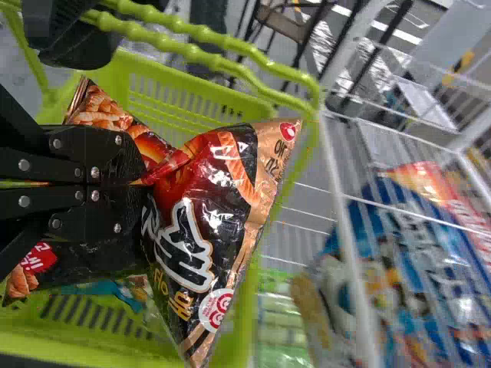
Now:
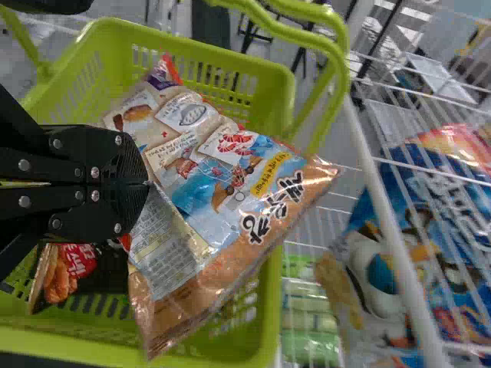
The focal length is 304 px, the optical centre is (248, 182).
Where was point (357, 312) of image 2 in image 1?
[326, 332]
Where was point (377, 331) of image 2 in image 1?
[342, 350]
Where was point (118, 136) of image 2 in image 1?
on the gripper
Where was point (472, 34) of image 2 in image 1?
[457, 63]
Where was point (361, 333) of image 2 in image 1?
[328, 352]
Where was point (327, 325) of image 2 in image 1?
[300, 340]
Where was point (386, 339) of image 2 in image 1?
[350, 358]
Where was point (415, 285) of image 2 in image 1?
[365, 318]
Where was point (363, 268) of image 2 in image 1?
[333, 292]
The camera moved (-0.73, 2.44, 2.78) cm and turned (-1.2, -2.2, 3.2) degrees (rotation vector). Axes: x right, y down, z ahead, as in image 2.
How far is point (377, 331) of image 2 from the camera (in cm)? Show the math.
Same point in image 1: (342, 350)
Lens distortion: small
Corrected for the turn = (342, 350) rotated by (1.2, 2.2, -3.2) degrees = (363, 338)
Disparity in x = 363 - 377 = -14 px
Pixels from centre = 363 - 248 = 115 px
Depth = (focal length · move right - pixels from centre · move ahead) / disparity = (304 · (-0.73) - 115 · 2.78) / (-14) = (-221.92 - 319.7) / (-14) = -541.62 / (-14) = 38.7 cm
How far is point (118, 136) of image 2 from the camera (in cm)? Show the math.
Same point in image 1: it moves with the camera, so can't triangulate
Depth ≈ 14.8 cm
